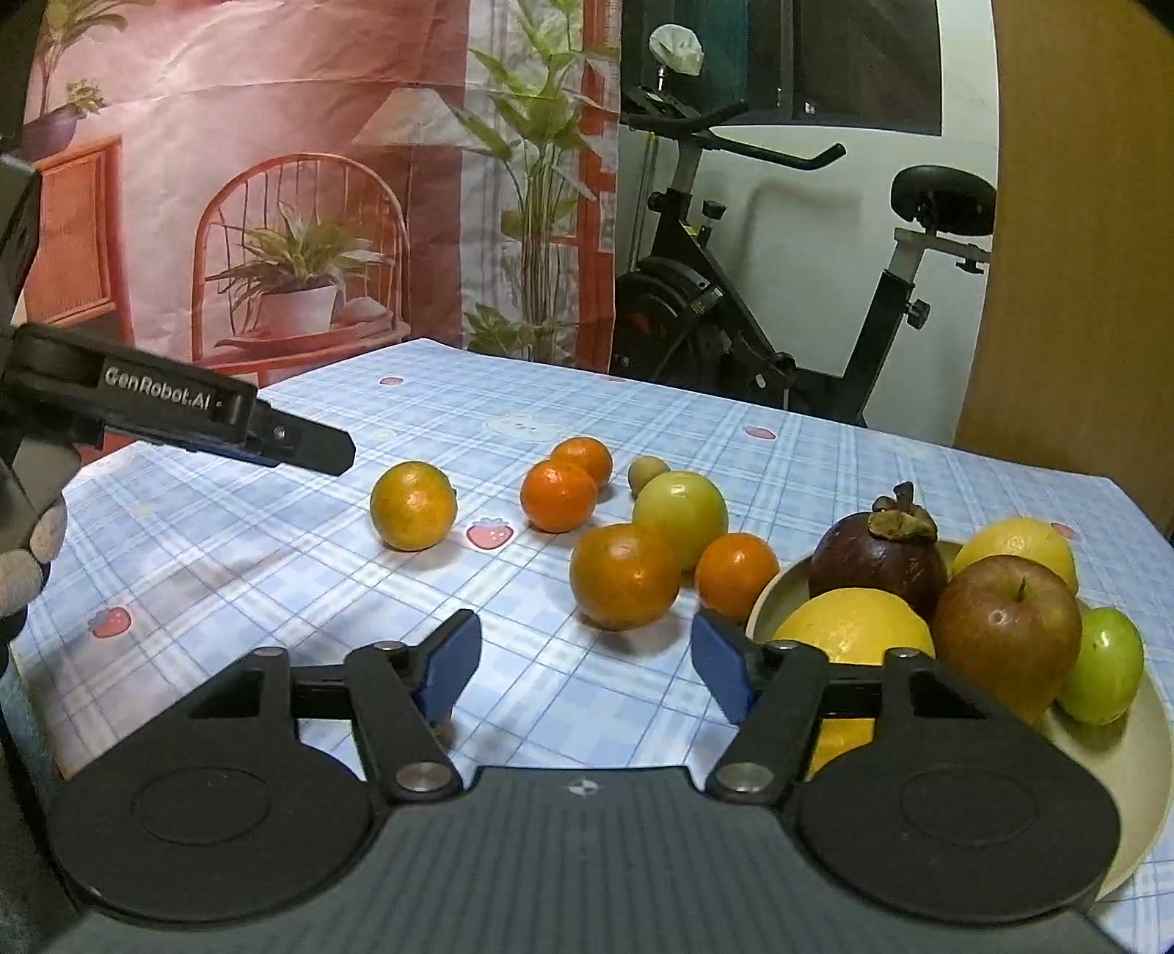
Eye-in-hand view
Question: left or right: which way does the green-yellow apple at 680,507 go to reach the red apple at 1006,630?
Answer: right

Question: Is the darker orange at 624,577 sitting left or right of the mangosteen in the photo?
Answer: left

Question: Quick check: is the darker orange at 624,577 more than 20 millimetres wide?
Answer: yes

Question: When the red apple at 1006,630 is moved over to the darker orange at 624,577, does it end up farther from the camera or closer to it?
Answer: farther

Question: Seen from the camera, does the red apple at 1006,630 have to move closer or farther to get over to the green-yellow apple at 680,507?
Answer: farther

